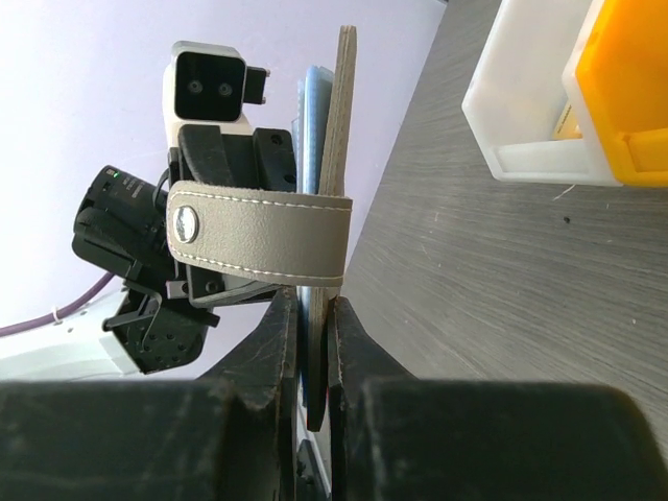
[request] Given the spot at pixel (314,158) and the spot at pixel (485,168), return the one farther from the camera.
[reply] spot at pixel (485,168)
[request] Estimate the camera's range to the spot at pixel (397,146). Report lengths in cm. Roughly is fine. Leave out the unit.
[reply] 71
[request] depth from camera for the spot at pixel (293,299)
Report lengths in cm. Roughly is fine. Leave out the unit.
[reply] 13
